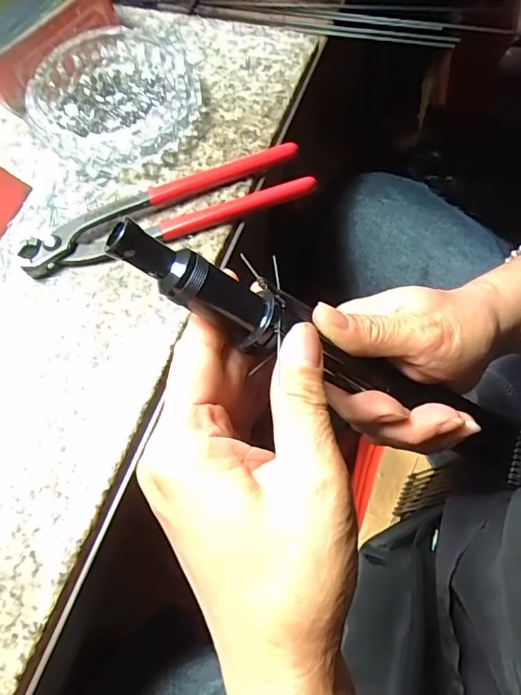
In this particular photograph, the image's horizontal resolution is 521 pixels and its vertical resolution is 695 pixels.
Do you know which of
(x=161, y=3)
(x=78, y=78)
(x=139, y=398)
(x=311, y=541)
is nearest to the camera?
(x=311, y=541)

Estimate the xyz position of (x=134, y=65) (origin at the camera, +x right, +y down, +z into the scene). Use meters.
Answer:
(-0.098, -0.221, 0.377)

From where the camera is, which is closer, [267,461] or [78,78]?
[267,461]

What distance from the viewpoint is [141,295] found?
0.310 meters

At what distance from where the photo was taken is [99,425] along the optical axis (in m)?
0.278

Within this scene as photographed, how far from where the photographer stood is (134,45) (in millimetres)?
372

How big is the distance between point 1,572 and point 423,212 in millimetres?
442

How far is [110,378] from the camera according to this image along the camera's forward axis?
11.39 inches

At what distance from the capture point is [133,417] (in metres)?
0.278

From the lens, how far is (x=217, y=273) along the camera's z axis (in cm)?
17.2

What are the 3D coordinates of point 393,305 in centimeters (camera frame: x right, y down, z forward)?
(6.4, -2.0, 23.2)

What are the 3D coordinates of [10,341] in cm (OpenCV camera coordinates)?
(-15.8, -0.4, 30.4)

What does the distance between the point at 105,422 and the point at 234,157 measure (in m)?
0.205

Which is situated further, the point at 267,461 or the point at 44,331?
the point at 44,331

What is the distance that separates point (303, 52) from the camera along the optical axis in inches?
15.08

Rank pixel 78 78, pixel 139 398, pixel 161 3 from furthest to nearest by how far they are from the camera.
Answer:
pixel 161 3, pixel 78 78, pixel 139 398

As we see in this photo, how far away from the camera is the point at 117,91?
0.373m

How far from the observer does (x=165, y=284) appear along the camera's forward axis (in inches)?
6.33

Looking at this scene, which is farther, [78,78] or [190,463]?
[78,78]

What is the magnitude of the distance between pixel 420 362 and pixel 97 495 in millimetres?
182

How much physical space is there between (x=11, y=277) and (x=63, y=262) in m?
0.038

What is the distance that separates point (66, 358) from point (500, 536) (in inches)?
11.32

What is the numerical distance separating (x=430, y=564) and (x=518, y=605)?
155mm
